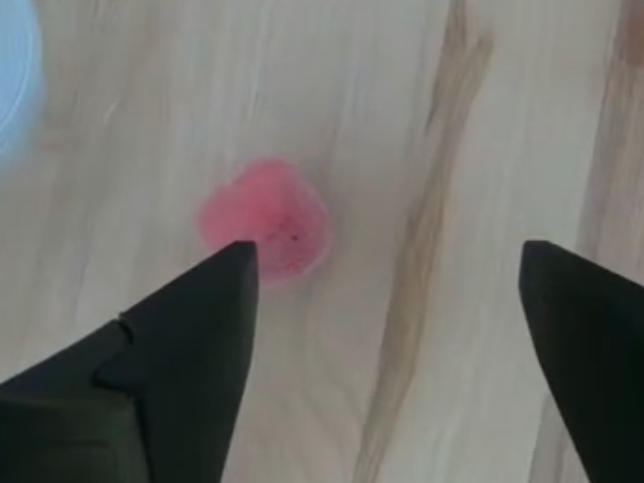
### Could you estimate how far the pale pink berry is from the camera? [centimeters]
15.4

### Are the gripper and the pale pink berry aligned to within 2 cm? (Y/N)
N.

